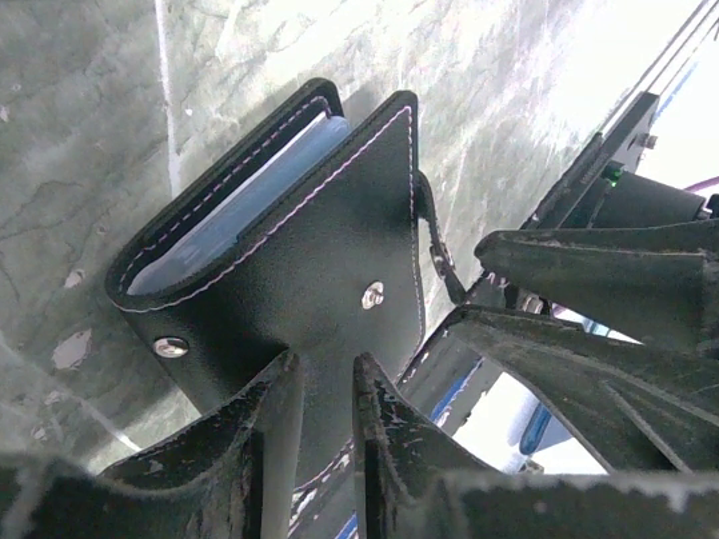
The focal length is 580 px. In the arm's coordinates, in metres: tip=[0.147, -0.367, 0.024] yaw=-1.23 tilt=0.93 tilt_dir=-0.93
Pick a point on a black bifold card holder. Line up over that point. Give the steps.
Black bifold card holder: at (268, 267)
Going straight down, the gripper lands at: (314, 353)
Offset right in the picture ≈ -0.016 m
Offset up in the picture ≈ 0.036 m
Picture right, in the arm's axes = (cos(yaw), sin(yaw)) = (cos(-1.23), sin(-1.23)) = (0.334, -0.942)
Picture up, in the arm's axes = (-sin(yaw), cos(yaw)) = (0.942, 0.334)
Move = offset right · picture right + offset up · picture up = -0.016 · (0.334, -0.942) + 0.036 · (0.942, 0.334) = (0.029, 0.027) m
New position = tip + move = (0.147, -0.367) + (0.029, 0.027) = (0.176, -0.340) m
Distance to move = √(0.029² + 0.027²) = 0.040 m
Already lined up (within 0.02 m)? 0.040 ≥ 0.02, so no
